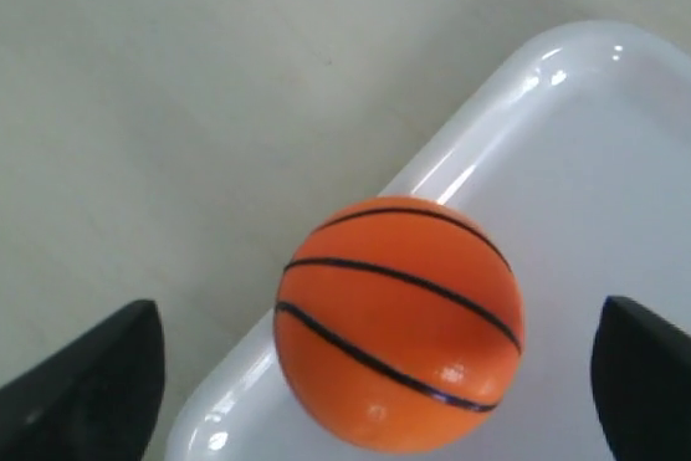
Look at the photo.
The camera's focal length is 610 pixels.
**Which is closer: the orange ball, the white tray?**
orange ball

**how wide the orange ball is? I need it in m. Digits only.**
0.054

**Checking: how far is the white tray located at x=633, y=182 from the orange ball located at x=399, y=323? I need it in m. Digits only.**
0.103

